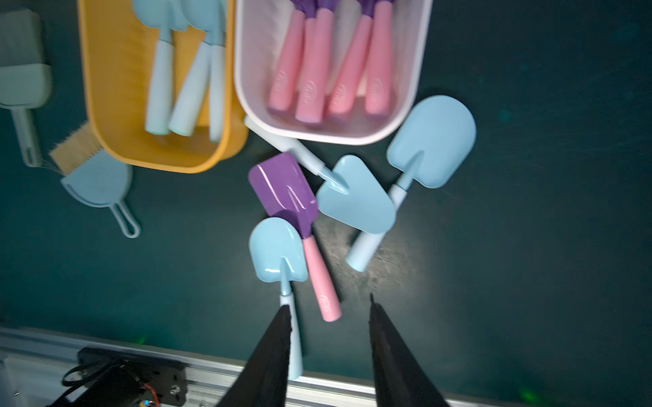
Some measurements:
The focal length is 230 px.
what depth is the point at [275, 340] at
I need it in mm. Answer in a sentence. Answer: The point at [275, 340] lies at roughly 74 mm from the camera.
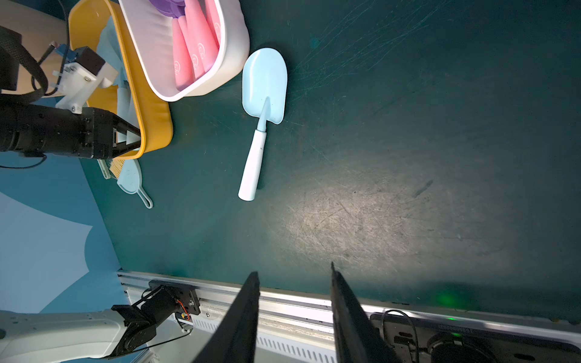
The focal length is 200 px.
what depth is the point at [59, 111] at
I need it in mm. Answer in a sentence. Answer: The point at [59, 111] lies at roughly 261 mm from the camera.
